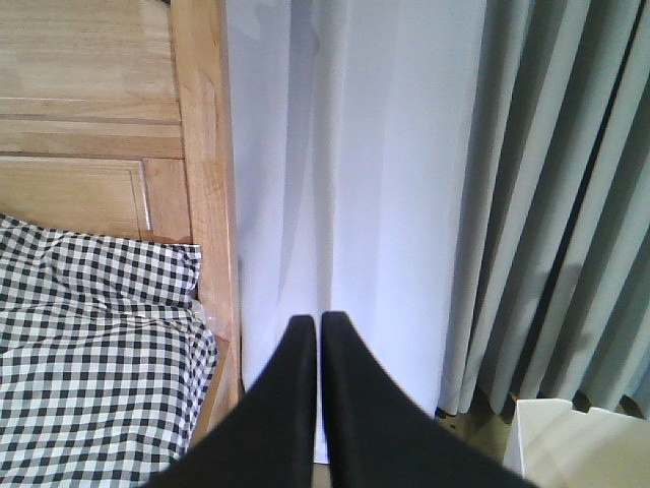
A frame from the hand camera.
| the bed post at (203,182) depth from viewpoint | 30.3 inches |
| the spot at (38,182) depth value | 30.9 inches |
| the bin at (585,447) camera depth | 29.6 inches |
